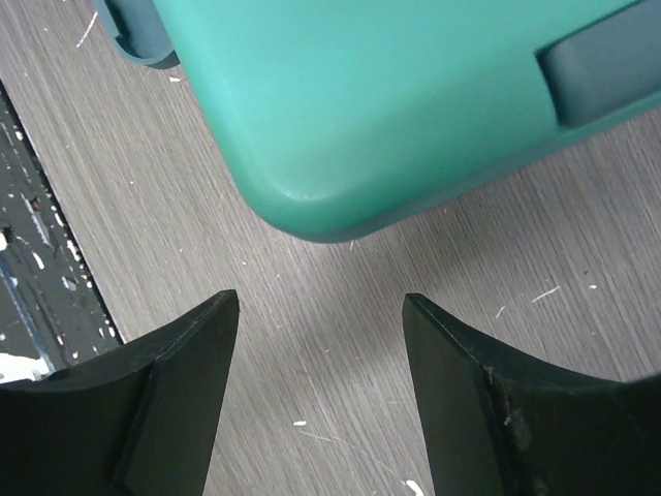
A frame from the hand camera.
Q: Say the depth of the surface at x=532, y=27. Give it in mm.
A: ~78 millimeters
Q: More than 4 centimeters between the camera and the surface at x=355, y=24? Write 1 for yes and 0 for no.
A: 1
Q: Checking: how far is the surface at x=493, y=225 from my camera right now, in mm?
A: ~230 millimeters
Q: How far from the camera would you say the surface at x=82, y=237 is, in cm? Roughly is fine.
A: ~28 centimeters
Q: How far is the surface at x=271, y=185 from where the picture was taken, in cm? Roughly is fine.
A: ~9 centimeters
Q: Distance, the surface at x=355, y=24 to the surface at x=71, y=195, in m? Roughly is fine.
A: ~0.26 meters
